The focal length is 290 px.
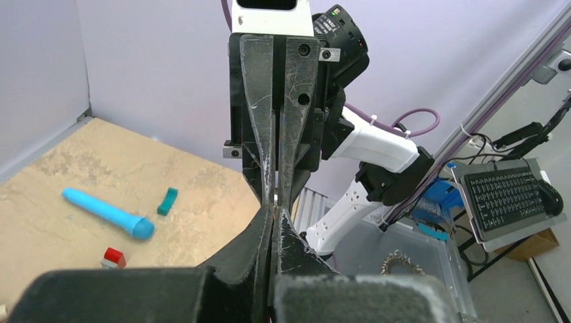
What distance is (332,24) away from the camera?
0.866 ft

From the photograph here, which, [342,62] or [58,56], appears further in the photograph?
[58,56]

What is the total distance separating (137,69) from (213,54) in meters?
0.250

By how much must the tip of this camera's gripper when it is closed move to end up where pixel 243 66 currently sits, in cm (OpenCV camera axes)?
(-2.2, -8.7, 3.9)

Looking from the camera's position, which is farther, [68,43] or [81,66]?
[81,66]

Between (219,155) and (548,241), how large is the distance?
2.689 meters

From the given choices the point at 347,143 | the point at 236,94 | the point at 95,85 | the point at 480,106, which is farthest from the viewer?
the point at 95,85

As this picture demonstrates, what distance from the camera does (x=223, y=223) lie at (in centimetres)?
79.9

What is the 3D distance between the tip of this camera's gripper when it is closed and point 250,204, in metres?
0.742

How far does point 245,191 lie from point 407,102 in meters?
0.528

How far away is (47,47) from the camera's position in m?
0.703

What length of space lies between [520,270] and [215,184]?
270.4cm

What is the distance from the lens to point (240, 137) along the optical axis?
232 mm

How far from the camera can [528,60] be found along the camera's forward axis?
1.927 feet

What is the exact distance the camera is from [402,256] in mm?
910

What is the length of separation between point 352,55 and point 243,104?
130 mm

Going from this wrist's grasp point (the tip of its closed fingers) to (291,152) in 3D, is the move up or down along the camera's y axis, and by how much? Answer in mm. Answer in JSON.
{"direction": "up", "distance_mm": 31}

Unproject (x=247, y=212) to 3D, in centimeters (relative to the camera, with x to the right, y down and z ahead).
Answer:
(-12.5, 14.4, 85.3)

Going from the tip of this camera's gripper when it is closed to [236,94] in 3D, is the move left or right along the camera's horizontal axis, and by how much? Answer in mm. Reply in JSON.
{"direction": "left", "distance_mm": 31}

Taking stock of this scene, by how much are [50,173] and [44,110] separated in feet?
0.574

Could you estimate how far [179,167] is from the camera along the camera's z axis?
2.918 feet

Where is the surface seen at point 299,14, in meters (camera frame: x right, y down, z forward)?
(0.007, -0.105, 0.202)

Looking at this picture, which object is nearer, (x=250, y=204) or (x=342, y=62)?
(x=342, y=62)

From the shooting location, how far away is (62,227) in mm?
653

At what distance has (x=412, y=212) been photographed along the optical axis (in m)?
1.088

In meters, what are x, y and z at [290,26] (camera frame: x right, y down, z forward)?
(0.000, -0.095, 0.199)

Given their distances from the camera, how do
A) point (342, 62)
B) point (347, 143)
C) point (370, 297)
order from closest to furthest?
point (370, 297), point (342, 62), point (347, 143)
